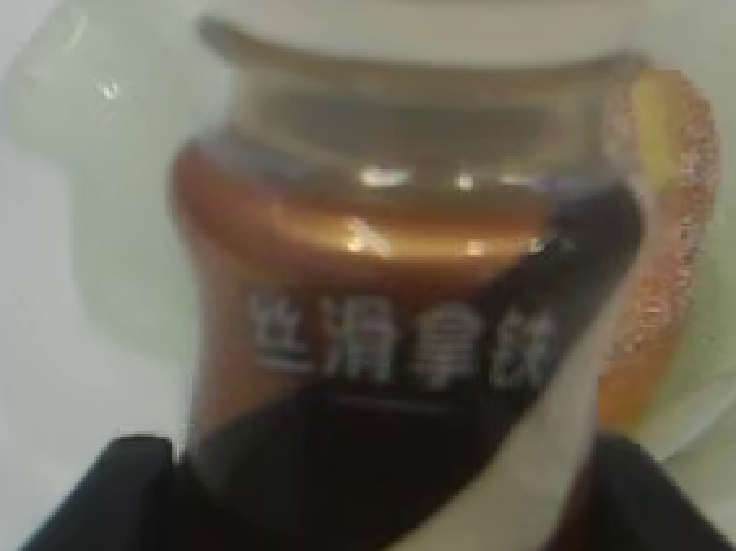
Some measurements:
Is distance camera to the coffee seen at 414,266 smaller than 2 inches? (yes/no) no
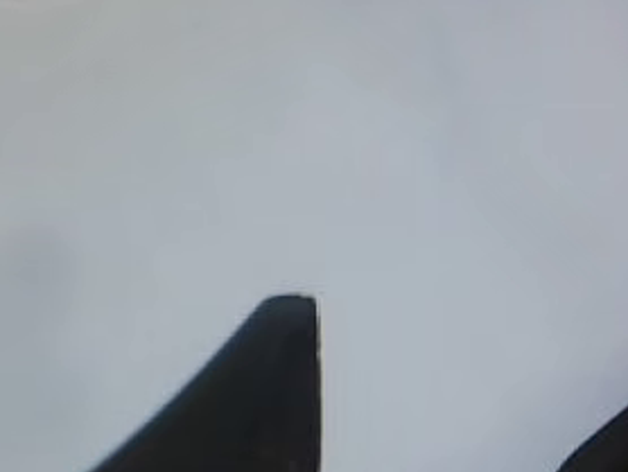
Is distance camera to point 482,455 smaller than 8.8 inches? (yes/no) no
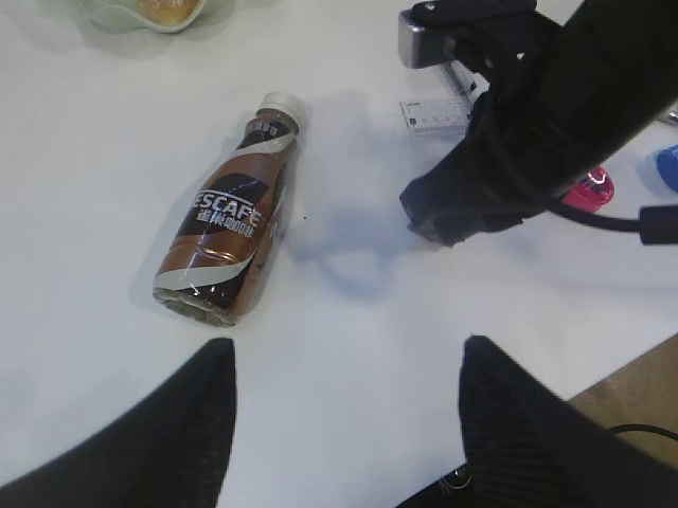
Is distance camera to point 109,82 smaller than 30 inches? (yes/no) yes
